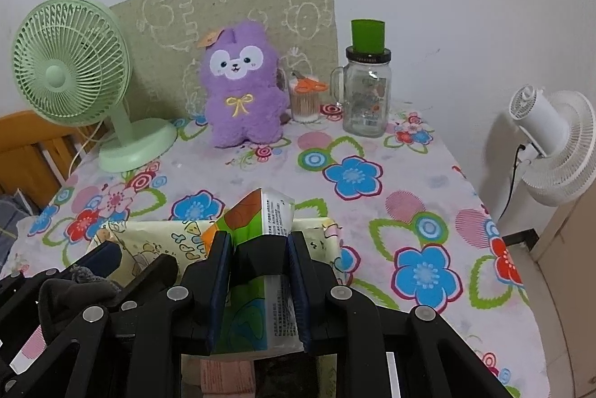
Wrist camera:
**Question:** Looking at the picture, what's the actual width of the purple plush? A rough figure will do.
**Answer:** 117 mm

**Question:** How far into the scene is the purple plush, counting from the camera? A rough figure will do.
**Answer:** 427 mm

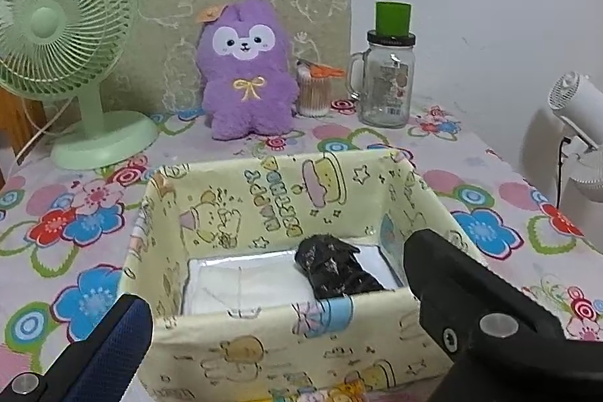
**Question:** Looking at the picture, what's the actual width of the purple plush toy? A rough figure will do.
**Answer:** 126 mm

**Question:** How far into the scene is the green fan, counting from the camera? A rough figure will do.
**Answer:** 338 mm

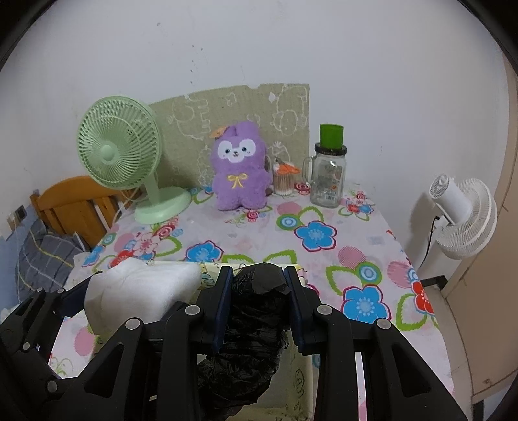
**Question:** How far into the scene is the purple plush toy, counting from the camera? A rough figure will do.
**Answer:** 433 mm

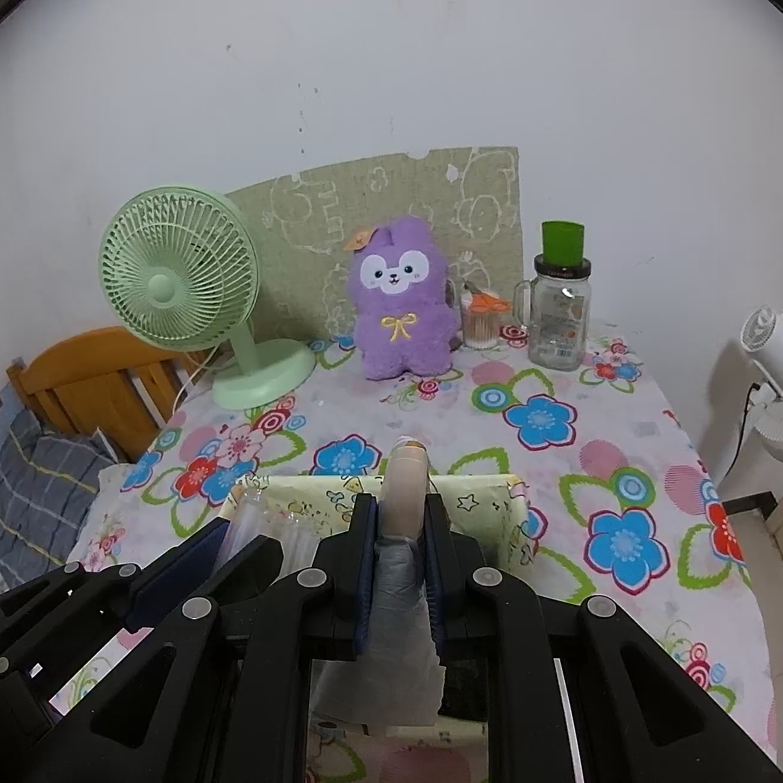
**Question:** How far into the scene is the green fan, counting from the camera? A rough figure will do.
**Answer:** 319 mm

